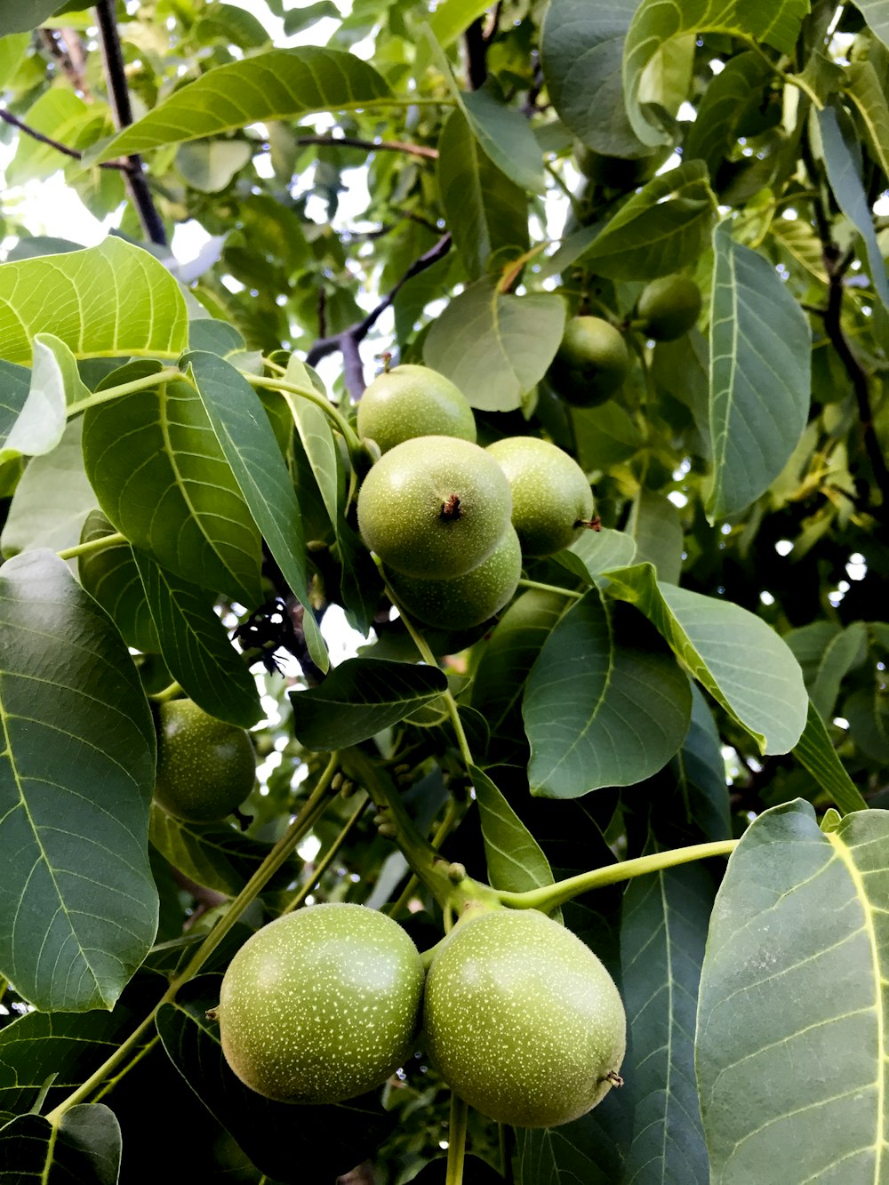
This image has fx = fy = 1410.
The scene depth at the green leaf @ (259, 476) is thirty-five centimetres.
Looking through the camera, pixel (768, 329) is about forty-eight centimetres away.
The green walnut @ (523, 1018) and the small green walnut in background @ (201, 764) sit about fourteen centimetres from each other.
Depth-wise, the tree branch @ (369, 323) exceeds the small green walnut in background @ (201, 764) by twenty-four centimetres.
Between the green stem @ (210, 941) and the green walnut @ (523, 1018), the one more in the foreground is the green walnut.
